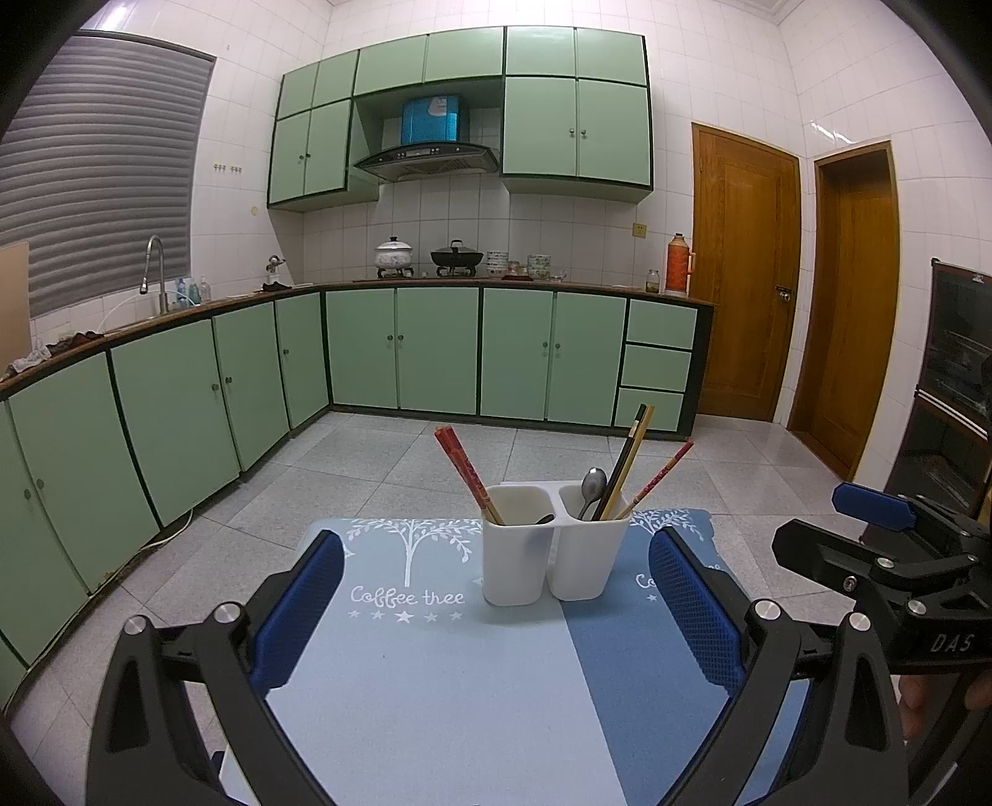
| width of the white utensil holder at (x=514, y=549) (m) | 0.066 |
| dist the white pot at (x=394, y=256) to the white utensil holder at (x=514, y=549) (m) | 2.080 |
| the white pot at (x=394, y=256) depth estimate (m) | 2.016 |
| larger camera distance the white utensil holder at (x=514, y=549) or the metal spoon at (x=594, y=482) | metal spoon |
